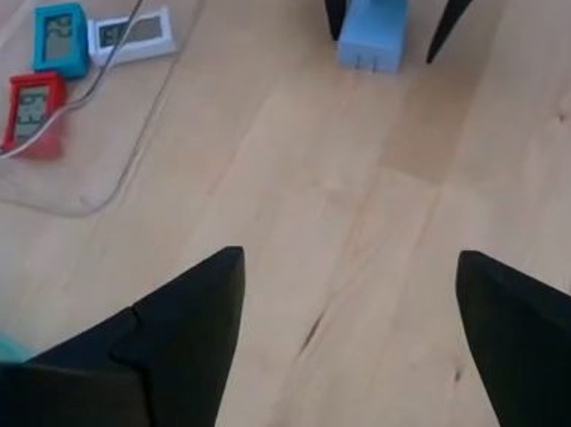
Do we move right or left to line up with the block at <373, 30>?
right
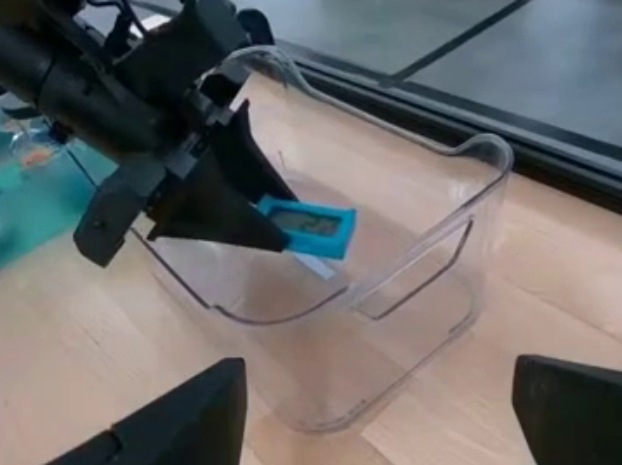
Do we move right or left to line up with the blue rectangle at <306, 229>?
left
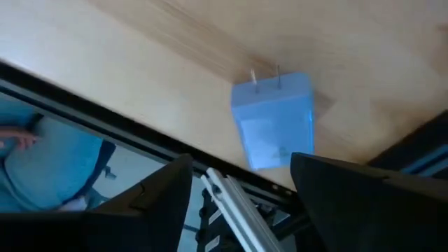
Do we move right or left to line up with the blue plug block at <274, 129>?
right
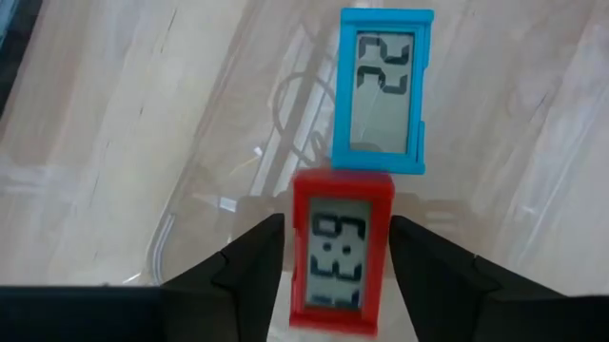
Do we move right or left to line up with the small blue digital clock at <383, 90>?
right
